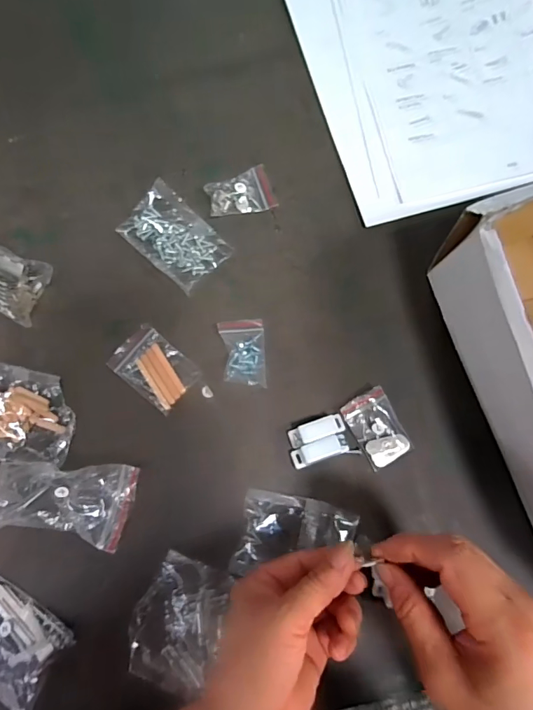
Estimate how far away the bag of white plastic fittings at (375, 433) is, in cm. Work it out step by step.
Endpoints: (358, 395), (393, 462)
Real size ≈ 6.2 cm
Size in pixels = √((393 - 358)² + (462 - 395)²) = 76 px
Focal length ≈ 440 px
Distance = focal length · real size / size in pixels = 440 · 6.2 / 76 = 35.9 cm
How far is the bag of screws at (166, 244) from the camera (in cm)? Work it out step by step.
Endpoints: (138, 204), (211, 273)
Real size ≈ 8.8 cm
Size in pixels = √((211 - 138)² + (273 - 204)²) = 100 px
Distance = focal length · real size / size in pixels = 440 · 8.8 / 100 = 38.7 cm
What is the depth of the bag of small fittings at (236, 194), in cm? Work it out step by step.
Endpoints: (210, 209), (271, 187)
Real size ≈ 5.8 cm
Size in pixels = √((271 - 210)² + (209 - 187)²) = 65 px
Distance = focal length · real size / size in pixels = 440 · 5.8 / 65 = 39.3 cm
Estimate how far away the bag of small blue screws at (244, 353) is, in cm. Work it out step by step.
Endpoints: (242, 320), (243, 385)
Real size ≈ 5.5 cm
Size in pixels = √((243 - 242)² + (385 - 320)²) = 65 px
Distance = focal length · real size / size in pixels = 440 · 5.5 / 65 = 37.2 cm
